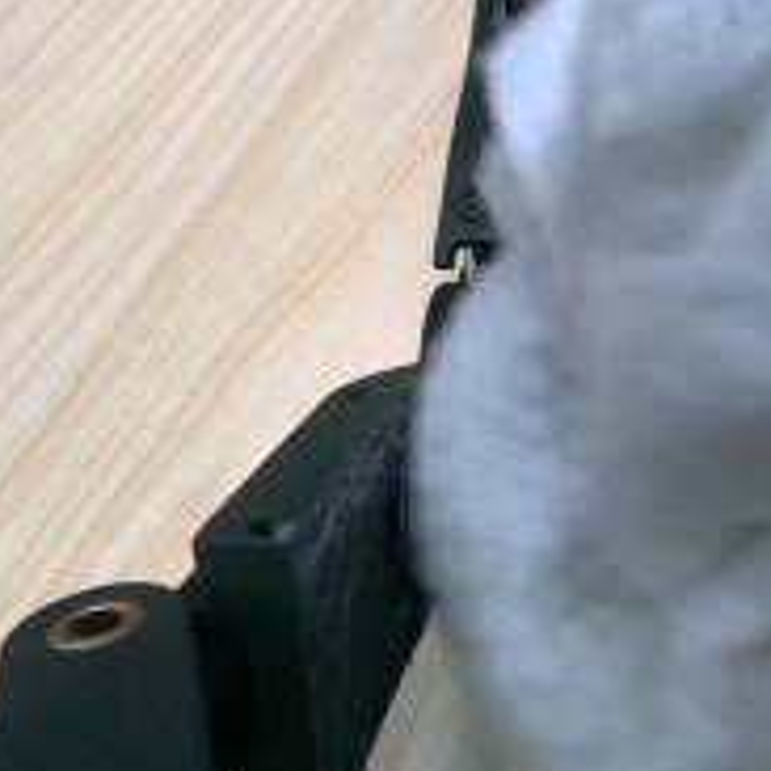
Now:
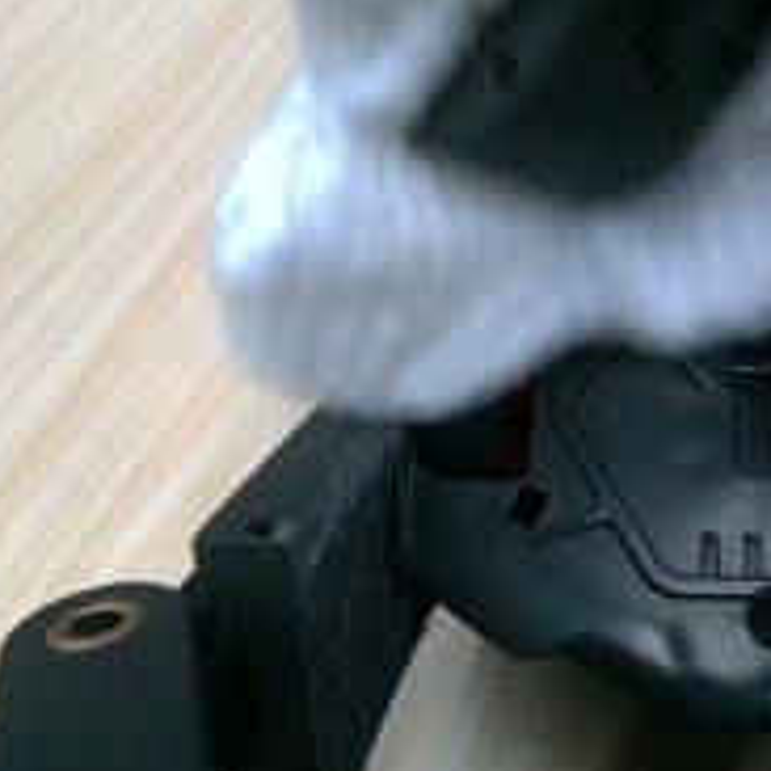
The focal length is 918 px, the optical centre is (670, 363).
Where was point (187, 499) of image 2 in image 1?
[171, 514]
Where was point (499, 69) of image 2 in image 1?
moved
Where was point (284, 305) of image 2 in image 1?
moved
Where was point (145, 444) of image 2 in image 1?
[130, 458]
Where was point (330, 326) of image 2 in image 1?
moved
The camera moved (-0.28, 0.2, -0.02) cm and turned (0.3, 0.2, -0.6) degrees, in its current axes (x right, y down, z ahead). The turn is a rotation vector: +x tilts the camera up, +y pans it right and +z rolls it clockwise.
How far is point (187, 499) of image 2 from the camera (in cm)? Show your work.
Match in image 1: (171, 514)
Lens distortion: small
Without the rotation = (171, 514) rotated by (-0.3, -0.2, 0.6) degrees = (165, 514)
Disparity in x = 165 − 187 = -22 px
Pixels from centre = 165 − 670 = -505 px
Depth = (focal length × move right − pixels from centre × move ahead) ÷ disparity = (918 × (-0.28) − (-505) × (-0.02)) ÷ (-22) = (-257.04 − 10.1) ÷ (-22) = -267.14 ÷ (-22) = 12.1 cm
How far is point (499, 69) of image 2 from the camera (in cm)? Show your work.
Match in image 1: it moved, so can't triangulate
Depth by eye ≈ 6.9 cm
